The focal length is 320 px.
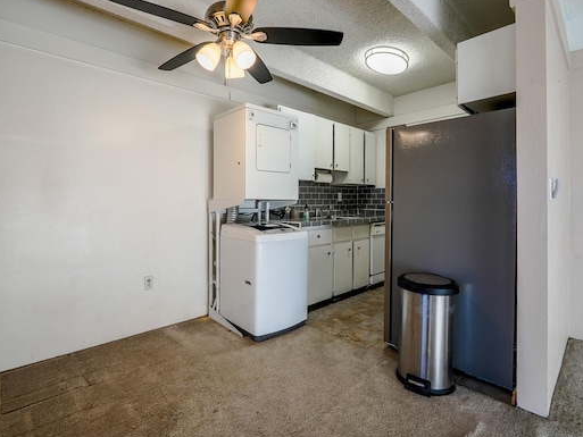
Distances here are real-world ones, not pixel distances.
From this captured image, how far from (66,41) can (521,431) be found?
375 centimetres

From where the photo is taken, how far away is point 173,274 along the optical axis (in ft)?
9.53

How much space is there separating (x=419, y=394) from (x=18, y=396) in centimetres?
241

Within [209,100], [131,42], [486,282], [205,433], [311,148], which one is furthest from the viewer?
[311,148]

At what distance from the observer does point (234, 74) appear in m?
2.28

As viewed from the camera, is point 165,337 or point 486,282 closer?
point 486,282

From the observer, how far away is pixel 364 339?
2.74 m

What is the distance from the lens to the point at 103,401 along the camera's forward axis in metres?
1.80

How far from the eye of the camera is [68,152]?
226cm

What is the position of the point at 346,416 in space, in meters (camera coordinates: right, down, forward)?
(0.29, 1.07, 1.78)

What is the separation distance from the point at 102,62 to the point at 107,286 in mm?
1814

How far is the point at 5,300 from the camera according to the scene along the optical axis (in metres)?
2.01

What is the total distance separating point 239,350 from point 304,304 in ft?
2.46

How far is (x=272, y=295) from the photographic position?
2.67 m

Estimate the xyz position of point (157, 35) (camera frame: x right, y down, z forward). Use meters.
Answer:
(-1.20, -1.62, 2.68)

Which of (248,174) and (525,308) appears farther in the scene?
(248,174)

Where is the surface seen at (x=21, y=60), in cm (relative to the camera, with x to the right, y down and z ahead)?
(-187, -109, 201)

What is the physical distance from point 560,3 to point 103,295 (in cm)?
424

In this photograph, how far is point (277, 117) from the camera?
117 inches

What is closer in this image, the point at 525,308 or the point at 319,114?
the point at 525,308

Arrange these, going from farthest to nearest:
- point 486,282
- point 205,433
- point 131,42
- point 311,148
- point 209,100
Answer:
point 311,148 → point 209,100 → point 131,42 → point 486,282 → point 205,433

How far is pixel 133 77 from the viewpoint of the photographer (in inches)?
101

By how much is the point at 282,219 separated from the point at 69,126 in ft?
7.91
